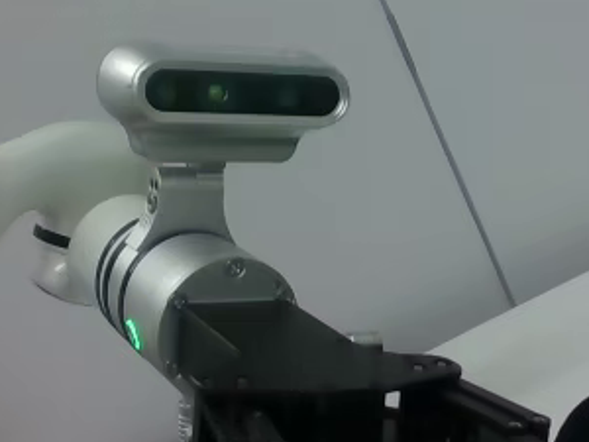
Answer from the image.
closest between the spot at pixel x=163, y=221 and the spot at pixel x=523, y=279: the spot at pixel x=163, y=221
distance from the spot at pixel x=383, y=209 to the spot at pixel x=163, y=221: 420 mm
the spot at pixel x=383, y=209 depth from viewpoint: 901 mm
the spot at pixel x=197, y=118 z distance from camera: 463 mm
range to the spot at pixel x=442, y=417: 428 mm
the spot at pixel x=438, y=305 observed depth: 922 mm
